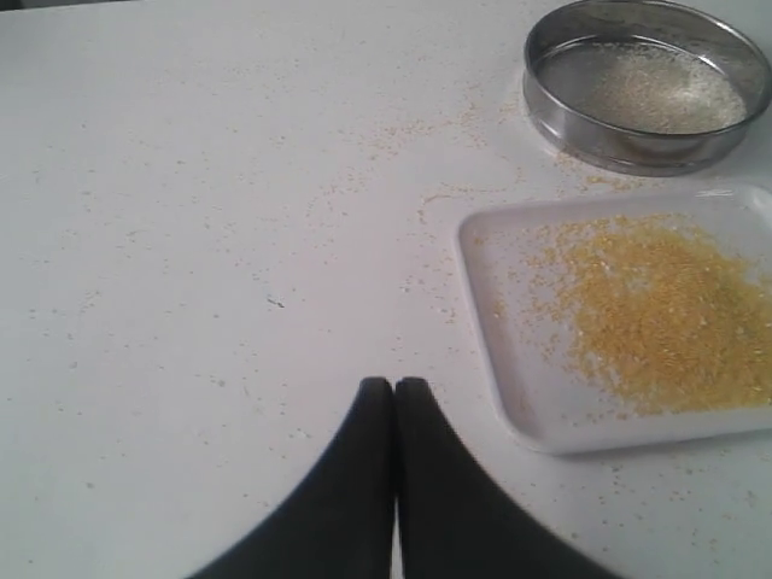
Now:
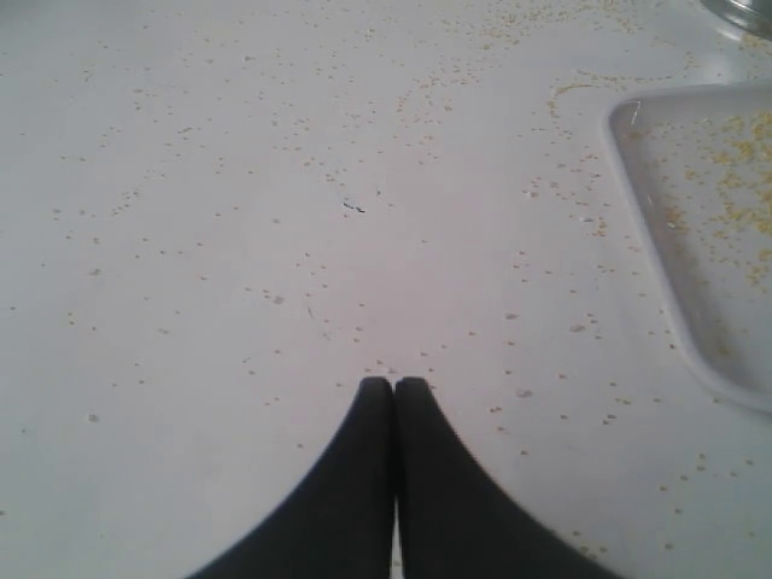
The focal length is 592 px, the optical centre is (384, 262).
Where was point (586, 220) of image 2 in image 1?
[442, 310]
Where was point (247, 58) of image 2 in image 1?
[180, 162]
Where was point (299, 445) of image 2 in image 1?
[244, 494]
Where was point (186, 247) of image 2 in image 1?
[145, 341]
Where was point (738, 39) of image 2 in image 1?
[554, 156]
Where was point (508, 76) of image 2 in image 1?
[390, 186]
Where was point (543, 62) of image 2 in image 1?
[416, 173]
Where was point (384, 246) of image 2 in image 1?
[299, 335]
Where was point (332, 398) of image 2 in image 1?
[266, 458]
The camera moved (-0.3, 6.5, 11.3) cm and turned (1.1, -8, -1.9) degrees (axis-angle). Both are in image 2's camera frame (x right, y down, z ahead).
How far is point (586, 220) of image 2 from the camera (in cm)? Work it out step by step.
Same point in image 1: (442, 310)
Lens distortion: small
Corrected for the turn = (442, 310) rotated by (-1.1, 8, 1.9) degrees = (525, 326)
Disparity in y = 326 - 220 = 106 px
Pixels from centre = 326 - 262 = 64 px
Depth = (focal length * move down - pixels from centre * move ahead) / disparity = (592 * 6.5 - 64 * 11.3) / 106 = (3848 - 723.2) / 106 = 3124.8 / 106 = 29.5 cm
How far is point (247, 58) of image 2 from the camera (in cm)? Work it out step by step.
Same point in image 1: (180, 162)
Lens distortion: small
Corrected for the turn = (180, 162) rotated by (-1.1, 8, 1.9) degrees = (272, 172)
Disparity in y = 172 - 58 = 114 px
Pixels from centre = 172 - 262 = -90 px
Depth = (focal length * move down - pixels from centre * move ahead) / disparity = (592 * 6.5 - (-90) * 11.3) / 114 = (3848 - (-1017)) / 114 = 4865 / 114 = 42.7 cm
